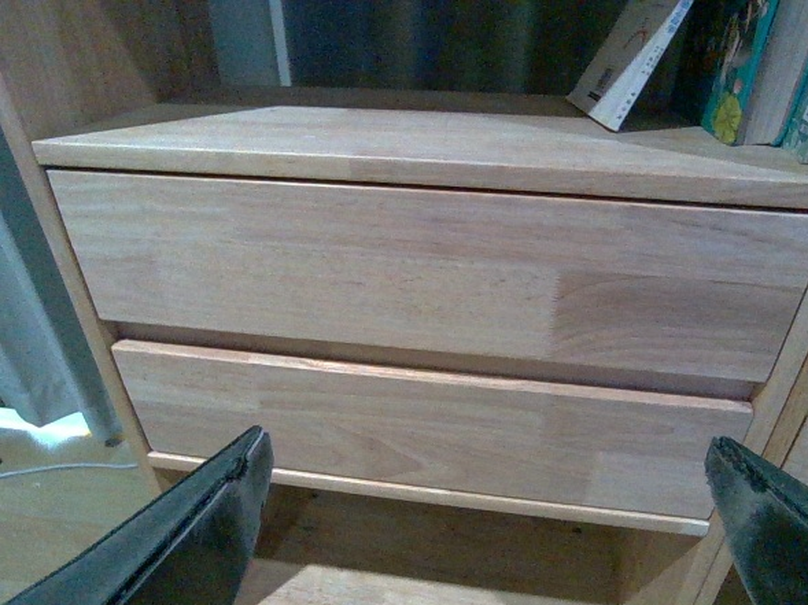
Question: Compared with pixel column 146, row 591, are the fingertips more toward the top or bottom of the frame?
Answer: Top

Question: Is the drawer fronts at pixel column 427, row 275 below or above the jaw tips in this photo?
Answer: Above

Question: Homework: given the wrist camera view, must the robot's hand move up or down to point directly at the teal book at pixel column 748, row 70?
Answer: Up

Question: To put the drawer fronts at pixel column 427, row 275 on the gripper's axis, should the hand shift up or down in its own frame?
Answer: Down

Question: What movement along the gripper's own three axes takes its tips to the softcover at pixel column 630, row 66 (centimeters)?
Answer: Right 14.9 cm; up 3.9 cm; forward 41.8 cm

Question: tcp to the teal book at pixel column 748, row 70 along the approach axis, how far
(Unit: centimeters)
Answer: 34.9 cm

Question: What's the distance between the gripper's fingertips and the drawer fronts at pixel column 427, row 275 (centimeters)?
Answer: 31.1 cm

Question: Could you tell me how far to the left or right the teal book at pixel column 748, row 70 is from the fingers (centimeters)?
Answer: Right 21.1 cm

